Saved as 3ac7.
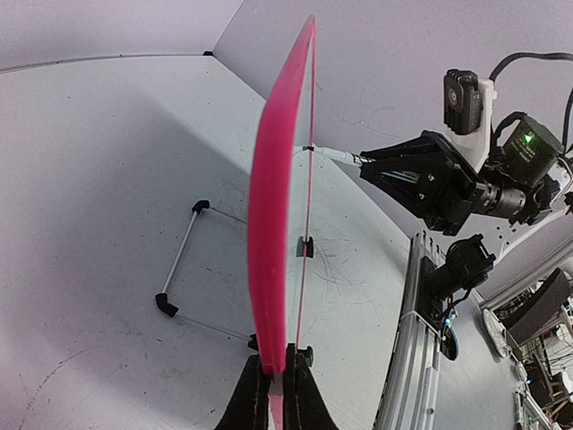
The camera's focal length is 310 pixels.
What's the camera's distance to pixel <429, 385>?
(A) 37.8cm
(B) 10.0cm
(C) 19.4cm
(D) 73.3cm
A
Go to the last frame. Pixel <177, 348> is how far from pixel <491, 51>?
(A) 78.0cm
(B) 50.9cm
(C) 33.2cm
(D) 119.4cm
A
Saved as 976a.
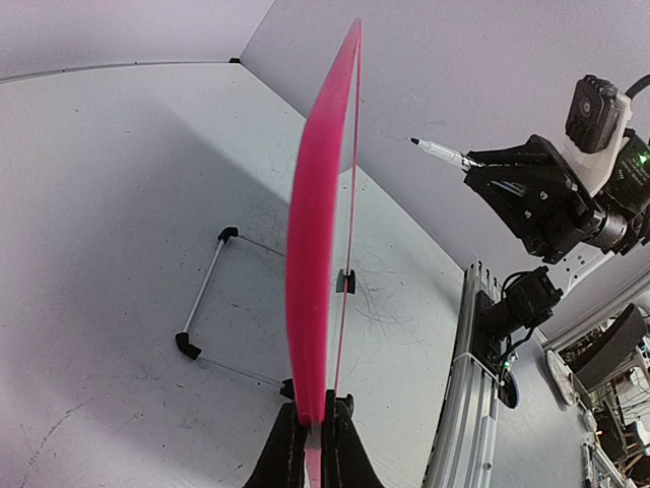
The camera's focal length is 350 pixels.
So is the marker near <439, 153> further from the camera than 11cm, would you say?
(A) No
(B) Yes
B
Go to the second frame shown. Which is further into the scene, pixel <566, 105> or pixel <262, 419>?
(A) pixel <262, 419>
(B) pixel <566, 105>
B
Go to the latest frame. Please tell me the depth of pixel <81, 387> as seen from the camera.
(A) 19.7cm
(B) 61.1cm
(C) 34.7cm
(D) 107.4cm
A
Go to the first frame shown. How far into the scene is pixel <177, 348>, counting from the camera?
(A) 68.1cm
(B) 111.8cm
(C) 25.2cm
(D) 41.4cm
C
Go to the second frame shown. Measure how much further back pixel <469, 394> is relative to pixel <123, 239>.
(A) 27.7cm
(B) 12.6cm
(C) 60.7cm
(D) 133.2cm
B
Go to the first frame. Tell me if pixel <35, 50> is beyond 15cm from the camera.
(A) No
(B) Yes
B
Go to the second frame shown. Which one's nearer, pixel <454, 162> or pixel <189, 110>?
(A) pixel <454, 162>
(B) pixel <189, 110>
A
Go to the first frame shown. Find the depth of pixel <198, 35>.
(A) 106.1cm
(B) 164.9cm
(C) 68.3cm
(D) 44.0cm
C
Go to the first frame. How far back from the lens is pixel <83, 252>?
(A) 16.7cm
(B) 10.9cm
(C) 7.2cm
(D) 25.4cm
D
